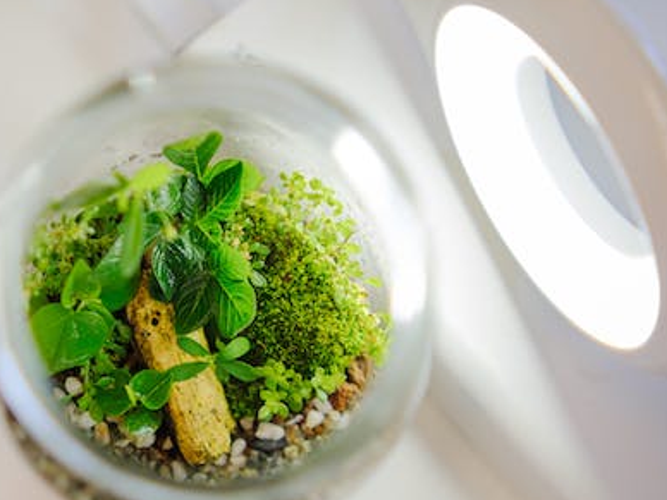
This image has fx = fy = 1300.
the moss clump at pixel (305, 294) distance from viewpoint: 37.2 centimeters.
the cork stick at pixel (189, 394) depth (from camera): 36.6 centimeters.
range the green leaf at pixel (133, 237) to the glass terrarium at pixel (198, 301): 3.7 centimeters.
